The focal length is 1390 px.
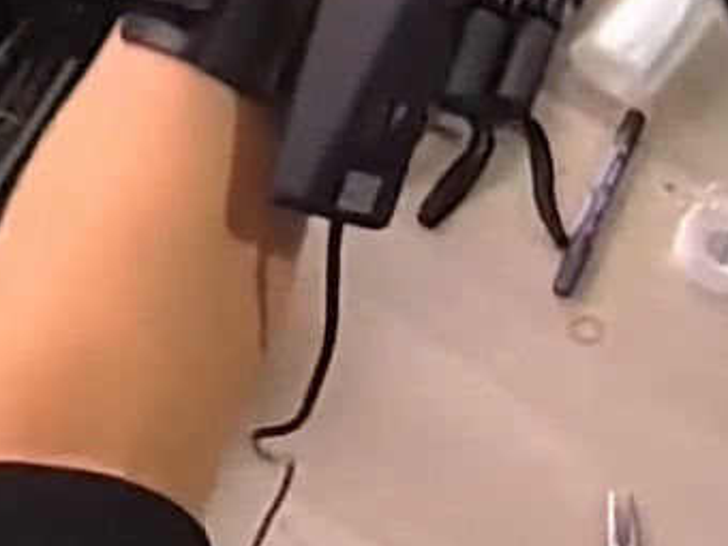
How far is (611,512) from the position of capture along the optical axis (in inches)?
32.05

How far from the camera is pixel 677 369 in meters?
0.841

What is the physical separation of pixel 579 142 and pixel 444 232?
0.105 meters

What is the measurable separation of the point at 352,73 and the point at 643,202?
569 millimetres

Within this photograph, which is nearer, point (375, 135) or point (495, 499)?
point (375, 135)

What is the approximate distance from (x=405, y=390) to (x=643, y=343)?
14.7 cm

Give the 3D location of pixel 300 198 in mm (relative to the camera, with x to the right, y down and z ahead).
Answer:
(-15, -18, 339)

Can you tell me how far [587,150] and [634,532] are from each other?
23.7 cm

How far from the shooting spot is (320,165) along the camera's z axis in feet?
1.102

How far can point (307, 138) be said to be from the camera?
336 millimetres

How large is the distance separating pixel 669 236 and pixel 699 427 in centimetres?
11.8

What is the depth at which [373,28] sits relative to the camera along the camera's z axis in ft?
1.087

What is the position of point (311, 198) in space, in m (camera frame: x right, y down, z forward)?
(-0.013, -0.018, 0.339)

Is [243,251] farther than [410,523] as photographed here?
No

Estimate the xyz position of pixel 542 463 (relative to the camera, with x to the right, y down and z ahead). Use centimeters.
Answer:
(10.5, 11.2, 82.9)

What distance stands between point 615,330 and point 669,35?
0.607 ft

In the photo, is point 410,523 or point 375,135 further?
point 410,523

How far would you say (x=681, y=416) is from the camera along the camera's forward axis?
0.833 m

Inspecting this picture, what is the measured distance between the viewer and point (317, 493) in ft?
2.702

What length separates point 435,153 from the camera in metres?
0.880

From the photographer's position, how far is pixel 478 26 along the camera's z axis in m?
0.856
